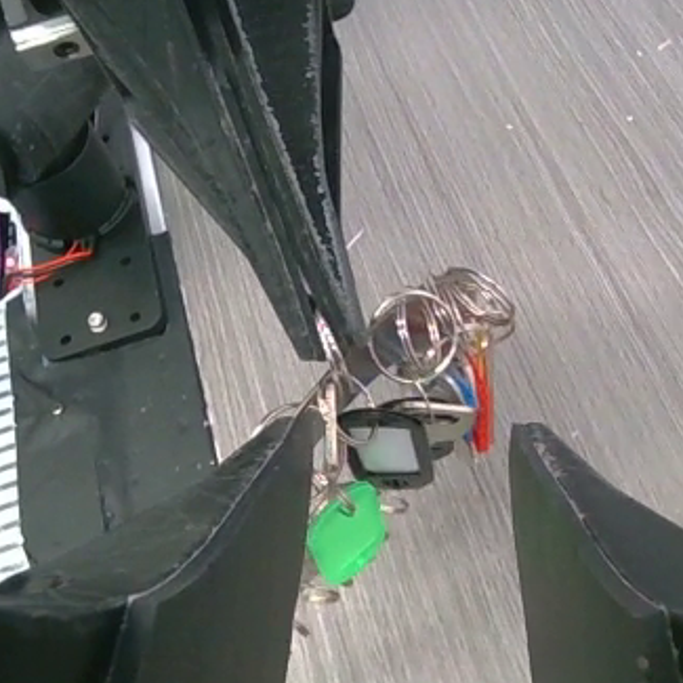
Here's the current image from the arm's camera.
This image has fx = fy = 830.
- Is the black key tag @ x=391, y=454 left or right of the gripper, and by how much (millimeters)? No need to be exact. Say it as you would aloud.
- left four millimetres
- How far in front of the tool tip does the black key tag @ x=391, y=454 sit along the approach axis, ignoring sideways offset (millimeters)? No need to be exact. Say it as you would aloud.
- thirteen millimetres
